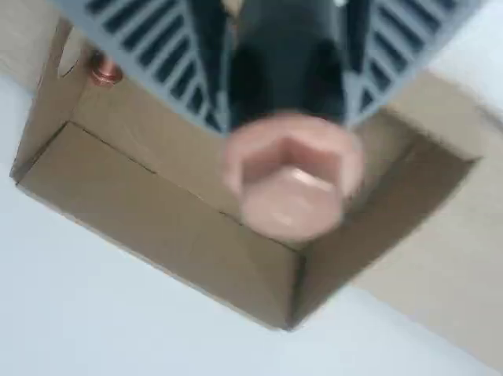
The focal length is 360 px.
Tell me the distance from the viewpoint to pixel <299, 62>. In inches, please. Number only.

4.0

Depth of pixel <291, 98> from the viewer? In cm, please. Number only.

9.5

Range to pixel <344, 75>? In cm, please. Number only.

10.6

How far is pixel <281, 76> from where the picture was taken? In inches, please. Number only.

3.9

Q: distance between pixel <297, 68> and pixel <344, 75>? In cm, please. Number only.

1.6

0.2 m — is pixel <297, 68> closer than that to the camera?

yep

